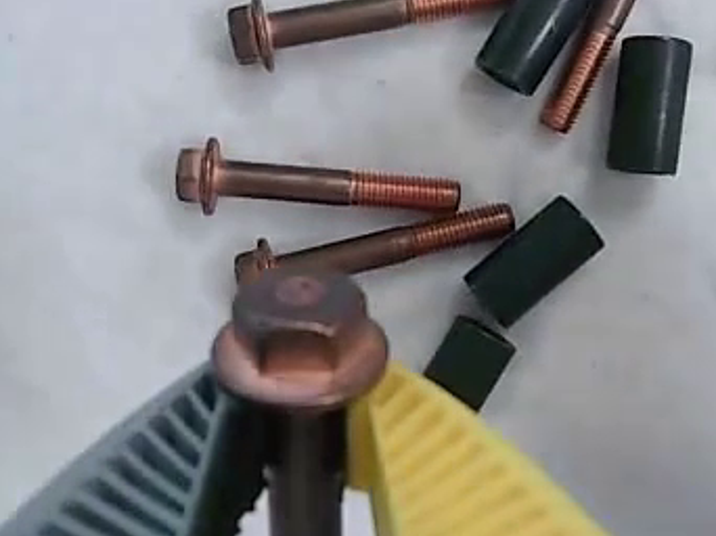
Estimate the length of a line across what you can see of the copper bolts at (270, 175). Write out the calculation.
True size ~ 6.9 cm
Opposite edges: (176, 175), (428, 175)
Size in pixels = 428 - 176 = 252 px
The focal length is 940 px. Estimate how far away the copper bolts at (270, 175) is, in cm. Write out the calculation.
Depth = focal length * true size / size in pixels = 940 * 6.9 / 252 = 25.7 cm
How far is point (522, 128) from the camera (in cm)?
25.5
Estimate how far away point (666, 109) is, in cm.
24.1
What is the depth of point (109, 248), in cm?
26.5
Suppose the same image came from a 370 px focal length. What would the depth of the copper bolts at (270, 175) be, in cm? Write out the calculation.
Depth = focal length * true size / size in pixels = 370 * 6.9 / 252 = 10.1 cm
